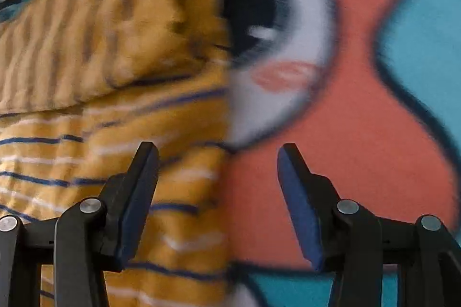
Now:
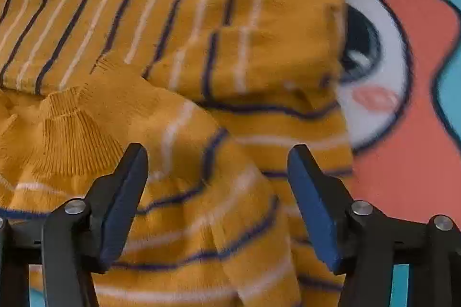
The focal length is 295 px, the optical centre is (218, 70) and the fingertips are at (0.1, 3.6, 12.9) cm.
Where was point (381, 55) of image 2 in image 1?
[293, 22]
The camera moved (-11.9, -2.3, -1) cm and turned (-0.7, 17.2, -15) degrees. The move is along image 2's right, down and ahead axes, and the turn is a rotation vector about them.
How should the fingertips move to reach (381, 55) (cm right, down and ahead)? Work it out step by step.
Match in image 1: (293, 22)
Lens distortion: too large to triangulate
Depth by eye: about 20.6 cm
Right of the camera: about 12.8 cm
Down from the camera: about -1.1 cm
From the fingertips = (right, down, depth) - fingertips = (12.8, -1.1, 20.6) - (0.1, 3.6, 12.9) = (12.7, -4.7, 7.7) cm
Would the fingertips close on that exact spot? no
